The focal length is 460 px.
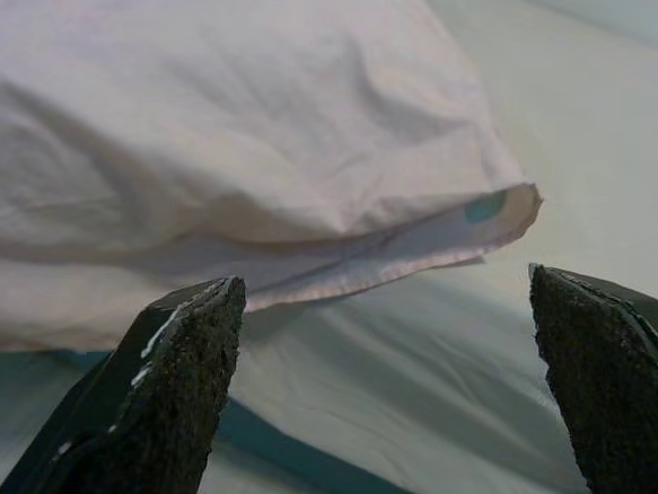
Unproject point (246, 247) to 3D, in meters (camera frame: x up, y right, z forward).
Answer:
(0.000, -0.049, 0.273)

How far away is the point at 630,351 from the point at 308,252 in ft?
0.73

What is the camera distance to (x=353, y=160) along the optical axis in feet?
0.81

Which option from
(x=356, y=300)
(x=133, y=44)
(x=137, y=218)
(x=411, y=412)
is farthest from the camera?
(x=411, y=412)

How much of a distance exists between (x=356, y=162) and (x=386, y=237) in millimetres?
62

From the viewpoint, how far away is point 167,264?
278 mm

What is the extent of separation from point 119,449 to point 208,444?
0.107ft

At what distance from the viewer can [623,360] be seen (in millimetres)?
69

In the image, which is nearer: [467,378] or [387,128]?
[387,128]

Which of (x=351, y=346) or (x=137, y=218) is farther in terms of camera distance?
(x=351, y=346)

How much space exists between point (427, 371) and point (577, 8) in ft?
2.96

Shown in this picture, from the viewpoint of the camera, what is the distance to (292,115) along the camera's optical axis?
233 mm

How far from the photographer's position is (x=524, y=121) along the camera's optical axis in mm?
473

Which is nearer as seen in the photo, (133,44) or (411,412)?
(133,44)

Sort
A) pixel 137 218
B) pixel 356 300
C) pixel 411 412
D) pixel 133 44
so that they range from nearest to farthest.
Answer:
pixel 133 44 → pixel 137 218 → pixel 356 300 → pixel 411 412

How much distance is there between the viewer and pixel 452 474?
0.39 metres

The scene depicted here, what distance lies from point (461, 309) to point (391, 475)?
194 mm

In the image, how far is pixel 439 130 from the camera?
254 mm

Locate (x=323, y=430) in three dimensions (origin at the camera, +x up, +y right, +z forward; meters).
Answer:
(-0.160, -0.005, 0.400)

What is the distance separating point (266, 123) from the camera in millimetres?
229

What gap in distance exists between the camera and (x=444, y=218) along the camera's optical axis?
27.8cm

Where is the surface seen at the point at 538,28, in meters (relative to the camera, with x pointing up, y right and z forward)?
(0.374, 0.360, 0.767)
